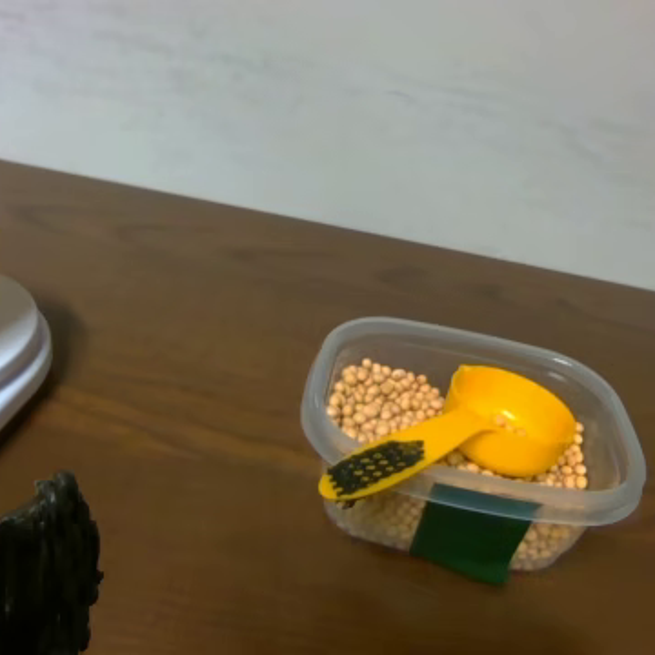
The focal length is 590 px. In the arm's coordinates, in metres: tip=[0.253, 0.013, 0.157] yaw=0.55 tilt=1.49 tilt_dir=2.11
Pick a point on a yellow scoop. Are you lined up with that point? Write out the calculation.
Yellow scoop: at (483, 428)
Spot straight below the gripper: below the picture
Gap right in the picture ≈ 0.060 m
Gap up in the picture ≈ 0.140 m
Picture right, in the arm's axes = (cos(yaw), sin(yaw)) = (cos(0.55), sin(0.55)) = (0.853, 0.523)
Picture up, in the arm's axes = (-sin(yaw), cos(yaw)) = (-0.523, 0.853)
Move = gap right × picture right + gap up × picture up = 0.060 × (0.853, 0.523) + 0.140 × (-0.523, 0.853) = (-0.022, 0.151) m
New position = tip + move = (0.253, 0.013) + (-0.022, 0.151) = (0.231, 0.164) m
Length of the move = √((-0.022)² + 0.151²) = 0.153 m
Lined up (within 0.02 m)? 0.153 ≥ 0.02, so no
